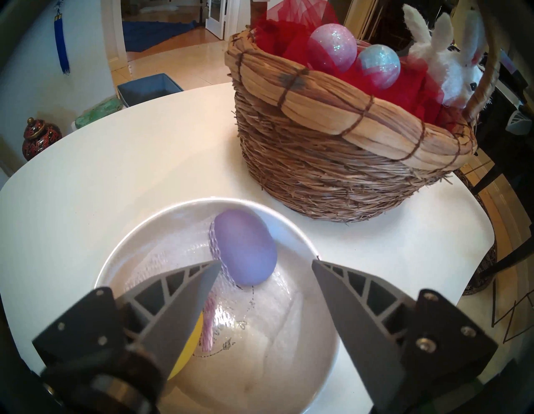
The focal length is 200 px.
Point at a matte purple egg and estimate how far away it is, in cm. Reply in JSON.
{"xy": [245, 243], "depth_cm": 12.4}
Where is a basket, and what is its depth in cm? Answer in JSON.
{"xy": [334, 151], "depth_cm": 12.7}
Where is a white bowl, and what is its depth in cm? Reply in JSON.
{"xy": [269, 362], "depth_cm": 12.1}
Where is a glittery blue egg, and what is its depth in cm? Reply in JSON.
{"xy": [379, 63], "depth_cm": 14.6}
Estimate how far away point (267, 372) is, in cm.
11.6
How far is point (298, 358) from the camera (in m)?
0.11
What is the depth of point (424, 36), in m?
0.16
